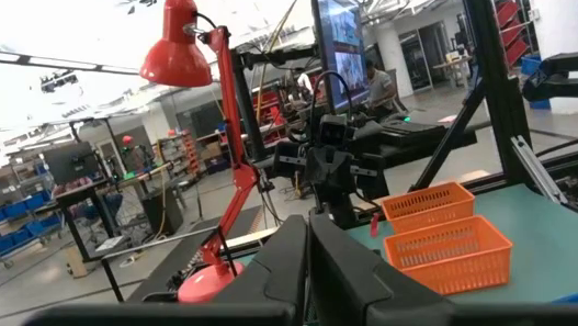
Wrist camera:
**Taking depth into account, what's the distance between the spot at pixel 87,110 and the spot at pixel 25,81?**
About 2.5 ft

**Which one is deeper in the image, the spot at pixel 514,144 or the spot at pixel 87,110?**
The spot at pixel 87,110

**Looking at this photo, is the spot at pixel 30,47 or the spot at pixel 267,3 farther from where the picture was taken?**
The spot at pixel 267,3

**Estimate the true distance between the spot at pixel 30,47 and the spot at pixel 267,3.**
About 8.2 ft

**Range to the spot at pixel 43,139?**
About 14.4 ft

